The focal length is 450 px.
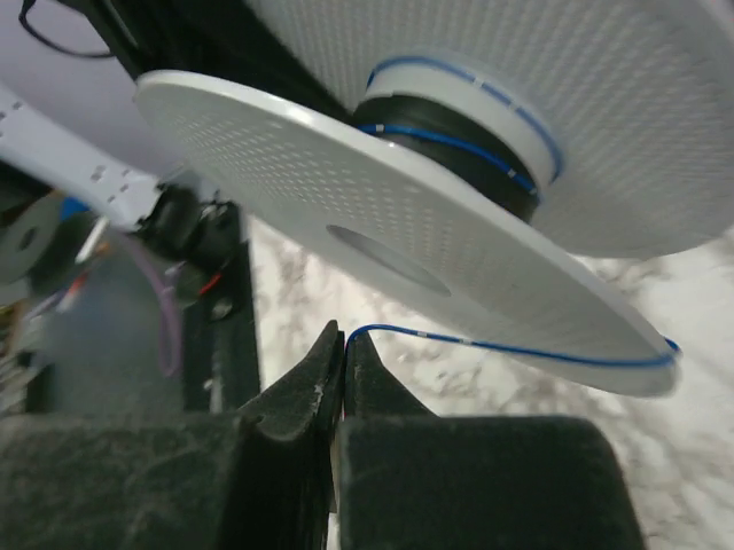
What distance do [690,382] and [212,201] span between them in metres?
0.663

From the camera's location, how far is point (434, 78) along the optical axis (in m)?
0.143

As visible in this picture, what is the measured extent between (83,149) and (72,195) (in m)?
0.050

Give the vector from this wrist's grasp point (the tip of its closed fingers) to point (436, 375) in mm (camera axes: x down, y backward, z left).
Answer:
(72, -277, -68)

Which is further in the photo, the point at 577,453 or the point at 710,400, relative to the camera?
the point at 710,400

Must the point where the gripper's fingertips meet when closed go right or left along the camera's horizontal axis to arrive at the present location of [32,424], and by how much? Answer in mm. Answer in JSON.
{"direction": "left", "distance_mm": 20}

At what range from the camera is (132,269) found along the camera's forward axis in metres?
0.770

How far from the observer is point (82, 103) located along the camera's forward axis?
2.362 feet

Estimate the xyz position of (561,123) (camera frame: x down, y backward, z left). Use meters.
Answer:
(-0.046, -0.133, -0.057)

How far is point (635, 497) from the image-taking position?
1.036 feet

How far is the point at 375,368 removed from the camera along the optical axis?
10.5 cm

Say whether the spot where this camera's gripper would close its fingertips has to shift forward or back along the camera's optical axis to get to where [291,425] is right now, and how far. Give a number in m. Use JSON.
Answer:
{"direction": "back", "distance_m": 0.077}

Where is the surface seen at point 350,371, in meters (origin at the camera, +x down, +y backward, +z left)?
(0.022, -0.104, 0.005)

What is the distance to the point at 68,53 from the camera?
64.6cm

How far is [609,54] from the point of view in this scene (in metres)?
0.107

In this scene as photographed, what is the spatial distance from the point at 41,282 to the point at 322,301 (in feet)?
2.377

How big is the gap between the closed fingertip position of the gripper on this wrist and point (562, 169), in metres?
0.091

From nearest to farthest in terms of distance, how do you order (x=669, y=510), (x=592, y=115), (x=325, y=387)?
(x=325, y=387) < (x=592, y=115) < (x=669, y=510)

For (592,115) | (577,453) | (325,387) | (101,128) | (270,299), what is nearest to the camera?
(577,453)

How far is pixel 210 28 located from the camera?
16.3 cm

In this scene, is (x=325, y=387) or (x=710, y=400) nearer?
(x=325, y=387)

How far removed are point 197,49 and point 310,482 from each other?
0.186 m

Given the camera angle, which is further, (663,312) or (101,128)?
(101,128)

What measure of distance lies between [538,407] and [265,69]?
12.83 inches

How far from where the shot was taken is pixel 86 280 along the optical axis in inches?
32.93

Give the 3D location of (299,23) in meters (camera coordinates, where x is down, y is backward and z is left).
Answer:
(-0.097, -0.169, 0.027)

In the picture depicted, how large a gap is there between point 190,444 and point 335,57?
176 millimetres
